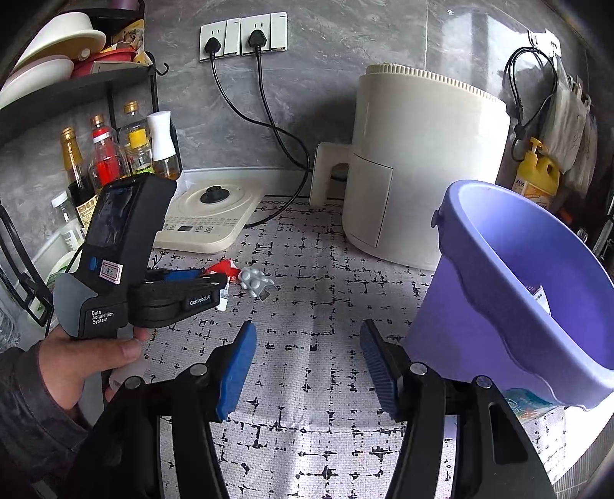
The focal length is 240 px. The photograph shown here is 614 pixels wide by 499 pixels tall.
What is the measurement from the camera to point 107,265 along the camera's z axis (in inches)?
4.08

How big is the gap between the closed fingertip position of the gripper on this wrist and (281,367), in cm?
10.0

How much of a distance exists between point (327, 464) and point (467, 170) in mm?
317

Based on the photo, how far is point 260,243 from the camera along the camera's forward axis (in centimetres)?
34.8

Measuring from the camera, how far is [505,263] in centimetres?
18.1

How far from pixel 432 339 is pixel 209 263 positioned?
28.7 cm

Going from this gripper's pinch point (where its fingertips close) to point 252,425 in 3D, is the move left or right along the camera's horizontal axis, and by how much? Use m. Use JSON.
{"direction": "left", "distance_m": 0.047}

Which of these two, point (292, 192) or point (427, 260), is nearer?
point (427, 260)

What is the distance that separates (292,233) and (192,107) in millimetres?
358

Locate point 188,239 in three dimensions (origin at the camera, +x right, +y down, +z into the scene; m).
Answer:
(-0.169, -0.034, 0.307)

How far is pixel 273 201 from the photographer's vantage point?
0.454 meters

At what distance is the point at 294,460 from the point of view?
0.453ft

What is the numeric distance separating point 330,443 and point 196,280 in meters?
0.174

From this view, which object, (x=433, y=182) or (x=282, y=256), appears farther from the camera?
(x=282, y=256)

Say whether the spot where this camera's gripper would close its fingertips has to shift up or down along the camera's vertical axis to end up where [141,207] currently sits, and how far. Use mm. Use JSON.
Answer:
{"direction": "up", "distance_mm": 72}

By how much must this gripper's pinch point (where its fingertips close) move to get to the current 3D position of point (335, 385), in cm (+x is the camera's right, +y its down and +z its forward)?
(2.5, 7.5, 6.4)

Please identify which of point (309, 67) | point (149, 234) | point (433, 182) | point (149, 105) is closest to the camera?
point (149, 234)

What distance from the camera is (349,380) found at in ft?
0.649

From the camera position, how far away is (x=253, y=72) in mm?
330

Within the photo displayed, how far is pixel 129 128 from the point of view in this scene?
1.106 ft

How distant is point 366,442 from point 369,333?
0.427ft

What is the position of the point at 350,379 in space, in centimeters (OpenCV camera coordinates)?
(4.1, 10.8, 19.9)

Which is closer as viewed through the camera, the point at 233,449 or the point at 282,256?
the point at 233,449

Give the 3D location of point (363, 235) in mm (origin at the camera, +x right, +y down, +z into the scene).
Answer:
(77, -37, 308)

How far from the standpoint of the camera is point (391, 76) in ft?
0.567

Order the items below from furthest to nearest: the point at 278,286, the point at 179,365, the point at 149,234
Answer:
the point at 278,286
the point at 179,365
the point at 149,234

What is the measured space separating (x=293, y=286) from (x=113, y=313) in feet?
0.681
